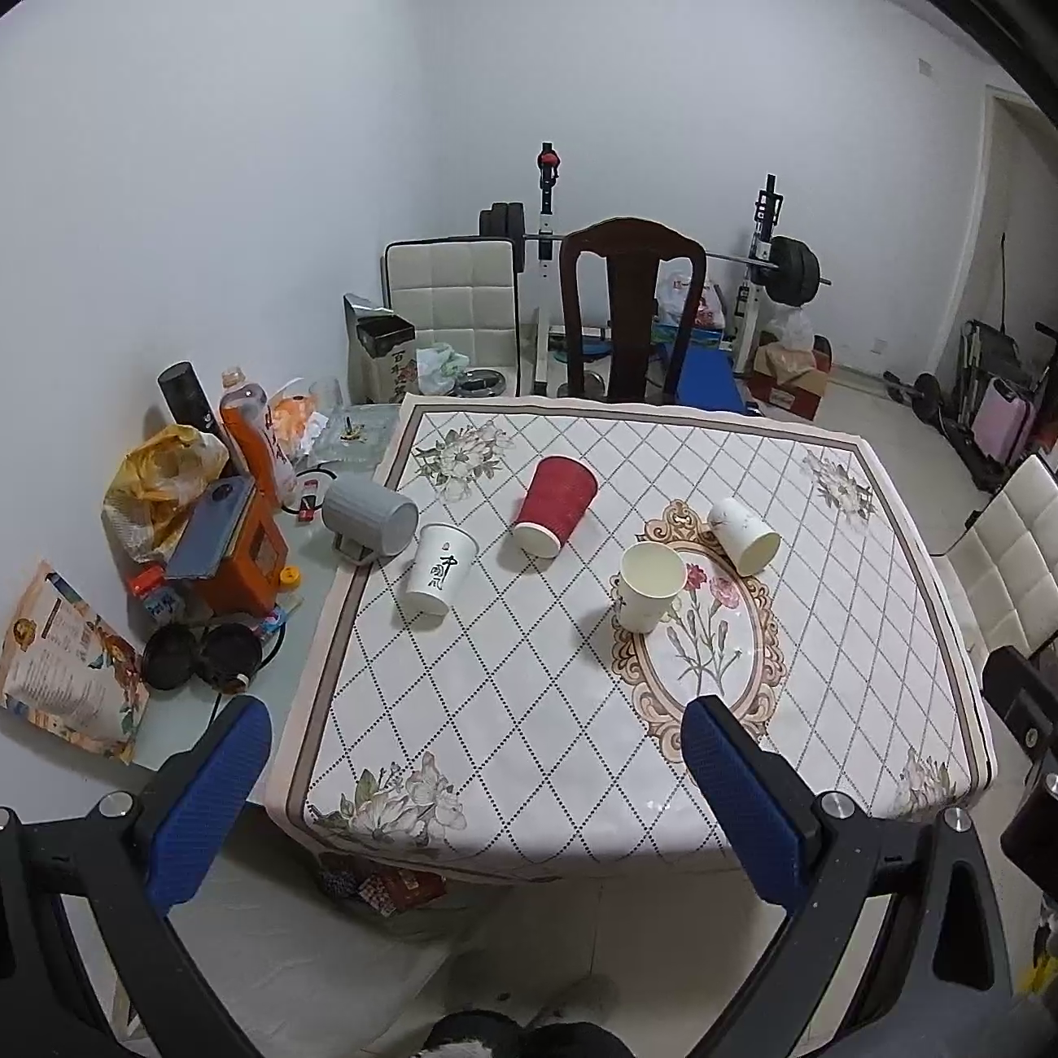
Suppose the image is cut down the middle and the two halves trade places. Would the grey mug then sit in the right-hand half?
yes

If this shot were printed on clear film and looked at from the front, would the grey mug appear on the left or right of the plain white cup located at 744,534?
left

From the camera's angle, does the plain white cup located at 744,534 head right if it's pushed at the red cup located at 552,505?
no

